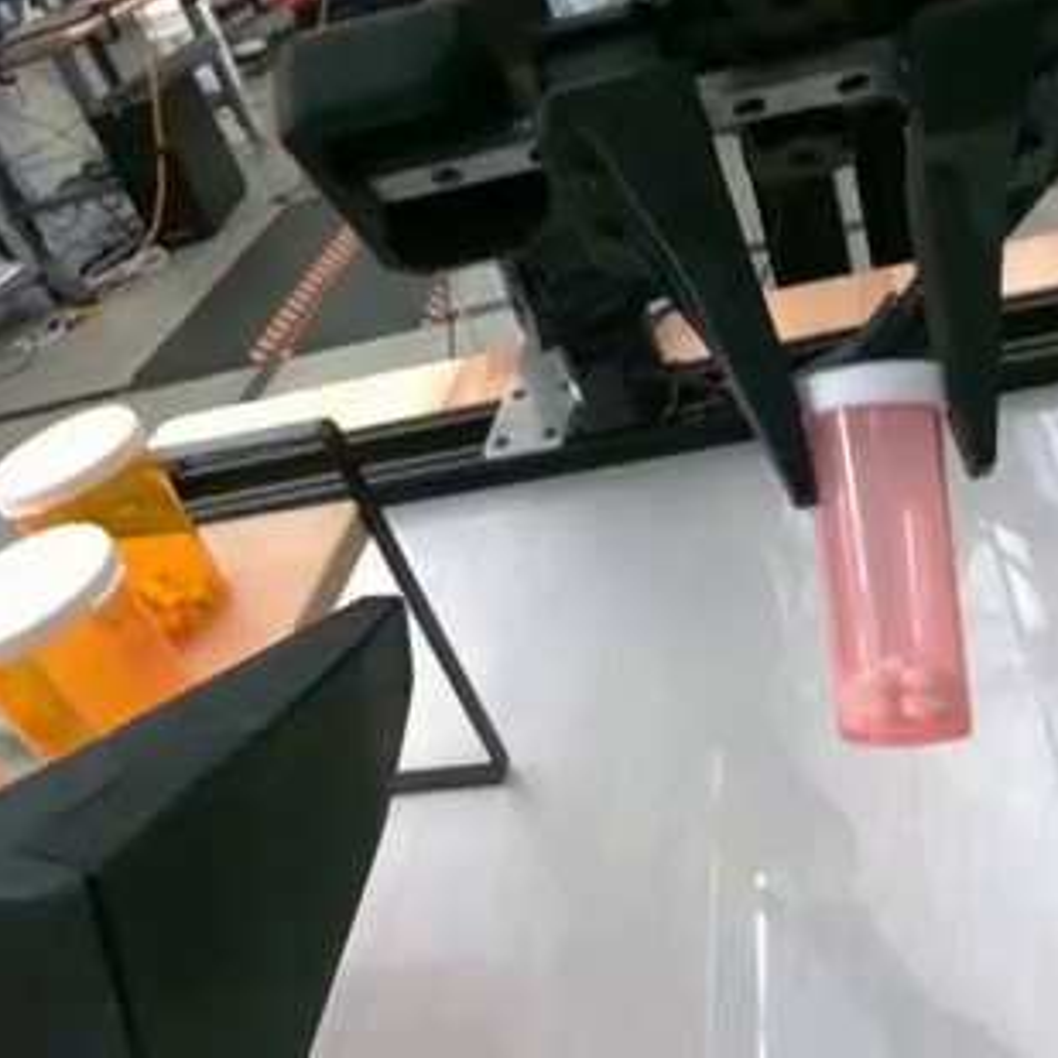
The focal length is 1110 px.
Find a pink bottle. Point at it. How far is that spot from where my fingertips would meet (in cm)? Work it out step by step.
Where the fingertips would meet: pixel (763, 646), depth ≈ 11.0 cm
Pink bottle: pixel (888, 597), depth ≈ 18.1 cm
Forward = object depth - fingertip depth = 18.1 - 11.0 = 7.1 cm
Right of the fingertips ≈ 2.7 cm
Down from the fingertips ≈ 0.5 cm
Straight-line distance = sqrt(forward^2 + right^2 + down^2) = sqrt(7.1^2 + 2.7^2 + 0.5^2) = 7.6 cm
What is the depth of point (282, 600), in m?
0.35
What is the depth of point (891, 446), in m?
0.18
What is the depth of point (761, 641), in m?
0.49
